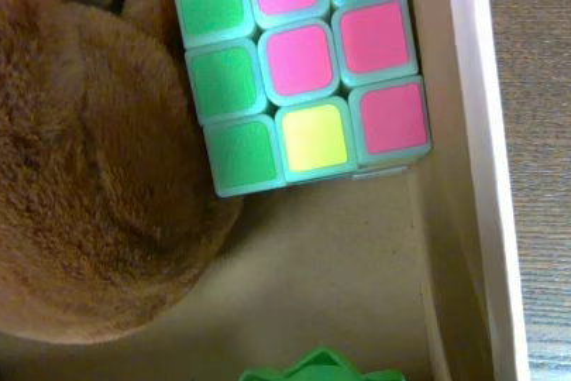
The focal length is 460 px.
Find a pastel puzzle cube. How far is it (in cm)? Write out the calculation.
Pixel: (222, 64)
Edges: (219, 45), (234, 118)
Apparent size = √((234 − 219)² + (118 − 45)²) = 75 px
Actual size ≈ 1.9 cm
Distance from the camera = focal length × actual size ÷ apparent size = 460 × 1.9 ÷ 75 = 11.7 cm
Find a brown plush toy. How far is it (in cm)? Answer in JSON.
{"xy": [59, 220], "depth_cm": 9.8}
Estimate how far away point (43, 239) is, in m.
0.098
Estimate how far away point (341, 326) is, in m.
0.180
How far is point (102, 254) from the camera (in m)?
0.104
